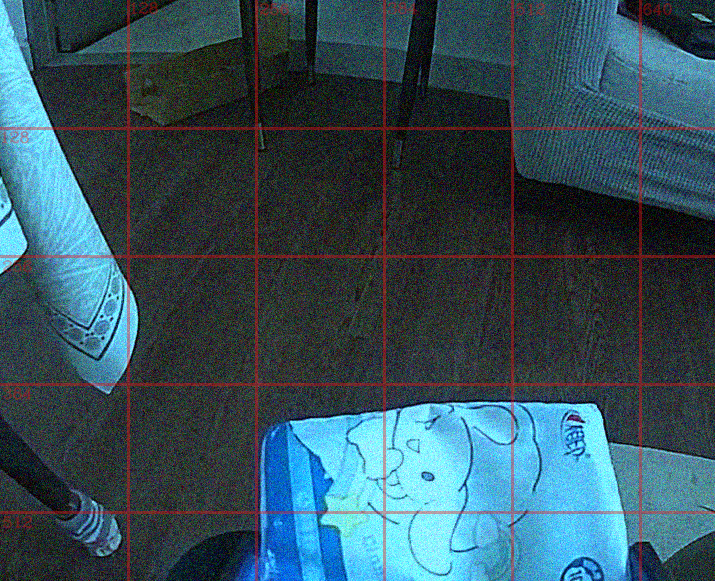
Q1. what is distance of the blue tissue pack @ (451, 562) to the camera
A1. Approximately 107 millimetres

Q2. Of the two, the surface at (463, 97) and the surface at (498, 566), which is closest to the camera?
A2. The surface at (498, 566)

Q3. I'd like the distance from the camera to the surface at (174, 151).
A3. Approximately 1358 millimetres

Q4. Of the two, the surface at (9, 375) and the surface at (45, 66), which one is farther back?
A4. The surface at (45, 66)

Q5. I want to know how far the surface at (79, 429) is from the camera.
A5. Approximately 786 millimetres

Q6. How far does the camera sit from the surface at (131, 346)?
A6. Approximately 456 millimetres

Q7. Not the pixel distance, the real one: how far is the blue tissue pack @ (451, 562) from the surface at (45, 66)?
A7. Approximately 2254 millimetres

